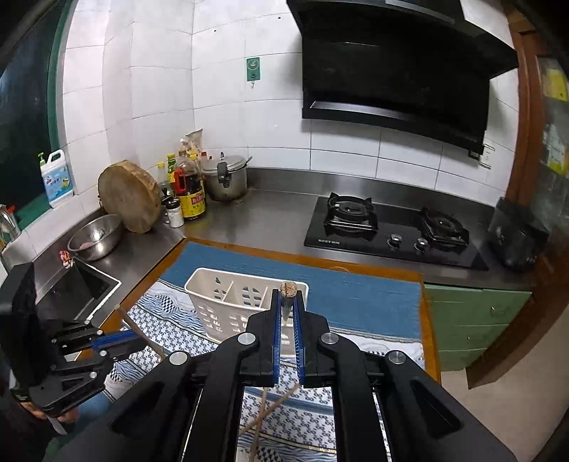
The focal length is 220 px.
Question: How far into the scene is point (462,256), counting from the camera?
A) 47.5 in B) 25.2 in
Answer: B

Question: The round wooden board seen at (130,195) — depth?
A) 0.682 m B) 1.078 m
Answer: A

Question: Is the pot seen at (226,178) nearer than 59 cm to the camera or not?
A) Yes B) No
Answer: B

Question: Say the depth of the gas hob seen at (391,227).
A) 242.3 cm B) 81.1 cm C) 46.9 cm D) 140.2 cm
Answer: B

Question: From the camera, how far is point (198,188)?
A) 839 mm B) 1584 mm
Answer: A

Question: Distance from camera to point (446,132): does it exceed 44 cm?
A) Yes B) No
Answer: A

